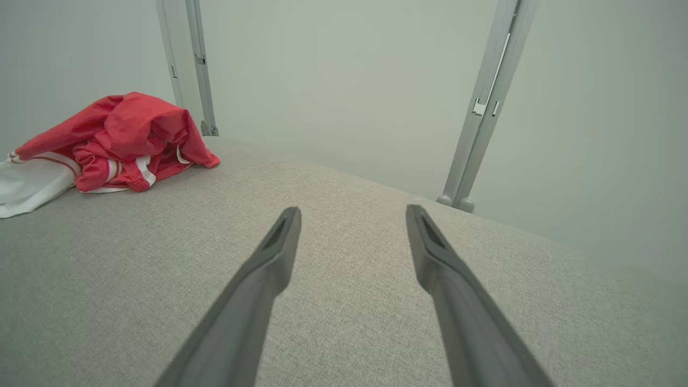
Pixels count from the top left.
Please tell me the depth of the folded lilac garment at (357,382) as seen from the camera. I can't answer that: there isn't a folded lilac garment in the photo.
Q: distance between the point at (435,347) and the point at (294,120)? 0.766 metres
